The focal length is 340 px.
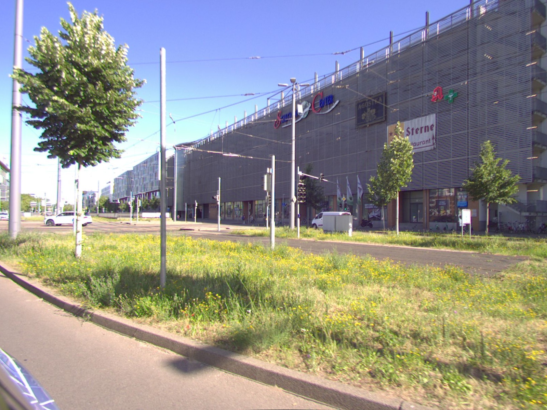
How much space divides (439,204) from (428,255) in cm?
2729

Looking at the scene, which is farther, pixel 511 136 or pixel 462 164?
pixel 462 164

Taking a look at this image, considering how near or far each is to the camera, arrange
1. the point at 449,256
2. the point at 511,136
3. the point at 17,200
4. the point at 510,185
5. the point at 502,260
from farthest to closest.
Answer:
the point at 511,136 > the point at 510,185 > the point at 17,200 > the point at 449,256 > the point at 502,260

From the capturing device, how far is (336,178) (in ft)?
171

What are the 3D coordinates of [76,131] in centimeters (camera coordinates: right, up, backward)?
(-497, 181, -886)

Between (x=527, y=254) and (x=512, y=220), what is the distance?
24.0 m

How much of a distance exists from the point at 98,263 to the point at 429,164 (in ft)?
122

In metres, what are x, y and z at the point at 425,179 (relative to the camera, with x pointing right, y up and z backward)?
(18.00, 2.93, -39.47)

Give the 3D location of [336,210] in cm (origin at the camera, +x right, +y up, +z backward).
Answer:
(988, -85, -5275)

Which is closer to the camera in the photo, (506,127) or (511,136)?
(511,136)

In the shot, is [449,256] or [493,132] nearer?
[449,256]

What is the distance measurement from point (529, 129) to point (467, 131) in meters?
5.90

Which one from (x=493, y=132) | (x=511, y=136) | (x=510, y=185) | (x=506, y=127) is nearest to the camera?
(x=510, y=185)

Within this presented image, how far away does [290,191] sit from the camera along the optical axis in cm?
6267

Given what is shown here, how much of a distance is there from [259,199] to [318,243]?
53752mm

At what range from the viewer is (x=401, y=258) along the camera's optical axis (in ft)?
41.1

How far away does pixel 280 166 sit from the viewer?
66.6 m

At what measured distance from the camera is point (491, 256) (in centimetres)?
1310

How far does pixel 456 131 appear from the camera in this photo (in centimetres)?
3617

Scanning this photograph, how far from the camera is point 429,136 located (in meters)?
38.6

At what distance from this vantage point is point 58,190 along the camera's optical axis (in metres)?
49.9

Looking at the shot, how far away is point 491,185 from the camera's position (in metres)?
25.8

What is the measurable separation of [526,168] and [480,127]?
6.53 metres
